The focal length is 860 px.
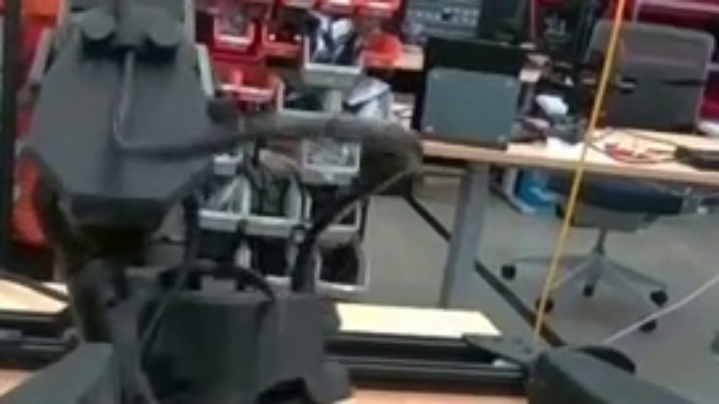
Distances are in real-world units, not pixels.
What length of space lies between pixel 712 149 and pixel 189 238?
274.3 centimetres

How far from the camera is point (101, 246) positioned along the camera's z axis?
13.02 inches

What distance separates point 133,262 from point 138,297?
1.5cm

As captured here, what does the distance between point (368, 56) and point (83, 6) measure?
2.011 metres

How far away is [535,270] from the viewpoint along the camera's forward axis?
3.745 m

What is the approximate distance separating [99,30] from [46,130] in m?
0.041

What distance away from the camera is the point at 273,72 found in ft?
7.513

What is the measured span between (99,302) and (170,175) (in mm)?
72

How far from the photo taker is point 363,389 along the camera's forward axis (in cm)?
71.1

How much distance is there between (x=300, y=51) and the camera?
228.1 cm

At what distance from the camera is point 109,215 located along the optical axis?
0.286m

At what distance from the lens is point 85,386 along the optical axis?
0.086m

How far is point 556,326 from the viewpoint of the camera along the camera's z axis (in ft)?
10.650

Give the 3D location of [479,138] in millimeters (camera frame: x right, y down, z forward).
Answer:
(312, -170, 2389)

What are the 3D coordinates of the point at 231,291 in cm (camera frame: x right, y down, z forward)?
(-5.1, 3.5, 32.8)

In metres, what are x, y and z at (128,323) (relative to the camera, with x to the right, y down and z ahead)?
(-0.090, 0.047, 0.321)

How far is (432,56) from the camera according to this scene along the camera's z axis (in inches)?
90.86
